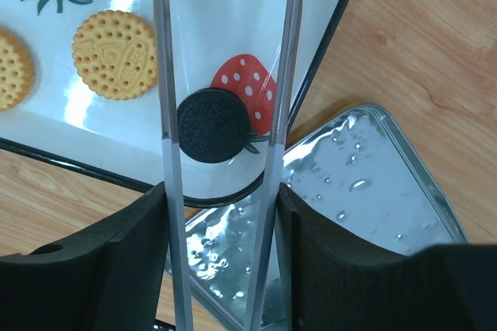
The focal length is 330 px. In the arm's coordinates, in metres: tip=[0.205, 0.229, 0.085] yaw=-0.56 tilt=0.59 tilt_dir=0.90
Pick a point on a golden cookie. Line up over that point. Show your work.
Golden cookie: at (113, 47)
Where the gripper would land: (220, 155)
Error right in the image ≈ -0.058 m
Error up in the image ≈ 0.064 m
Image right, in the arm's axes = (cos(yaw), sin(yaw)) = (cos(-0.56), sin(-0.56)) = (0.847, -0.531)
Image up, in the arm's axes = (-sin(yaw), cos(yaw)) = (0.531, 0.847)
Move = error right · image right + error up · image up = -0.058 · (0.847, -0.531) + 0.064 · (0.531, 0.847) = (-0.015, 0.085) m
New position = tip + move = (0.205, 0.229) + (-0.015, 0.085) = (0.190, 0.314) m
Distance to move = √((-0.015)² + 0.085²) = 0.086 m
Already lined up (within 0.02 m)? 0.086 ≥ 0.02, so no
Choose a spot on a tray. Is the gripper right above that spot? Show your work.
Tray: at (86, 132)
Where the gripper would land: (220, 155)
Error right in the image ≈ -0.082 m
Error up in the image ≈ 0.014 m
Image right, in the arm's axes = (cos(yaw), sin(yaw)) = (cos(-0.56), sin(-0.56)) = (0.847, -0.531)
Image up, in the arm's axes = (-sin(yaw), cos(yaw)) = (0.531, 0.847)
Move = error right · image right + error up · image up = -0.082 · (0.847, -0.531) + 0.014 · (0.531, 0.847) = (-0.062, 0.055) m
New position = tip + move = (0.205, 0.229) + (-0.062, 0.055) = (0.143, 0.284) m
Distance to move = √((-0.062)² + 0.055²) = 0.083 m
Lined up (within 0.02 m)? 0.083 ≥ 0.02, so no
